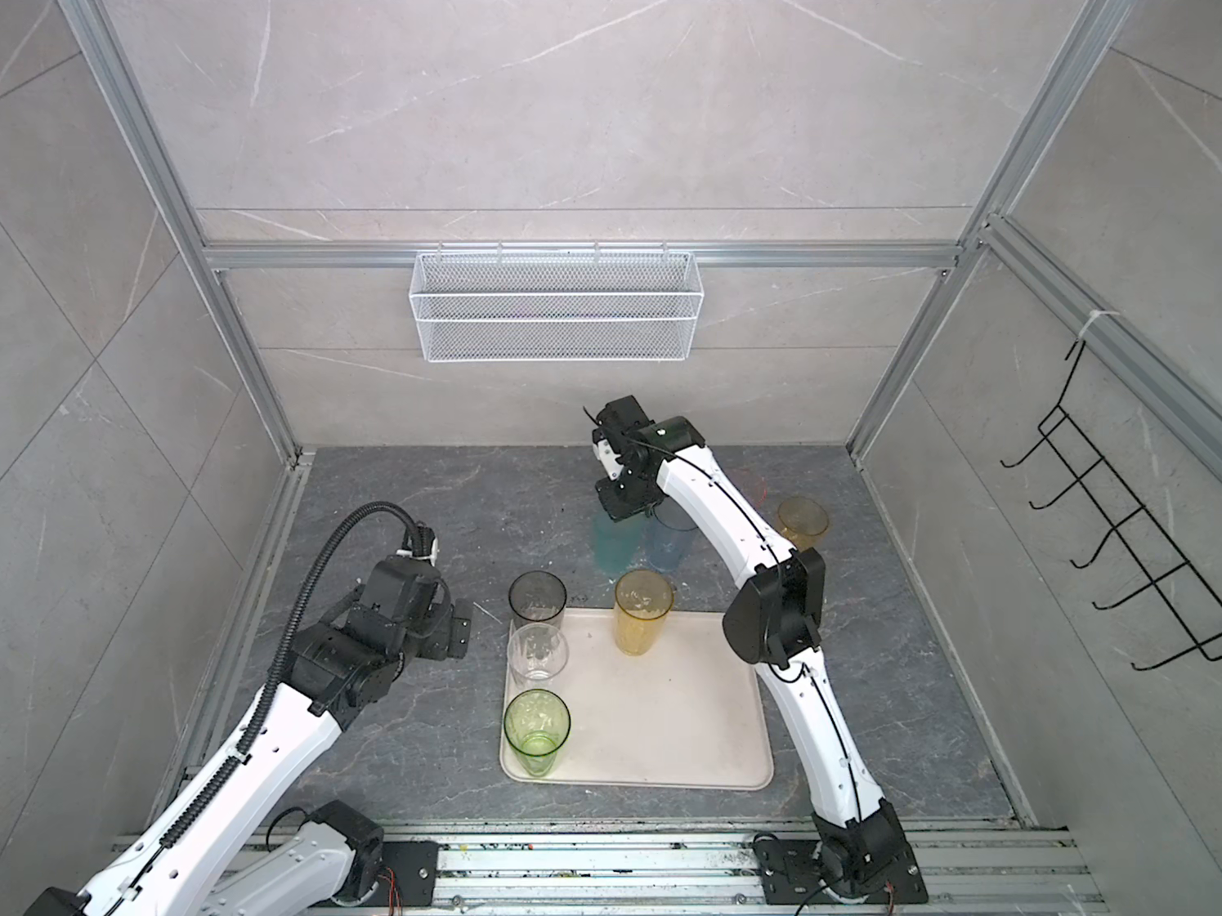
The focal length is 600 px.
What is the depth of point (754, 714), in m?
0.879
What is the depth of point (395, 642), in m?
0.568
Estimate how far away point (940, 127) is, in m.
0.824
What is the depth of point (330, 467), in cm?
120.8
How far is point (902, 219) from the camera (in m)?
0.924
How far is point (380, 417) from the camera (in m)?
1.207
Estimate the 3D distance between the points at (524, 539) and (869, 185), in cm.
77.7
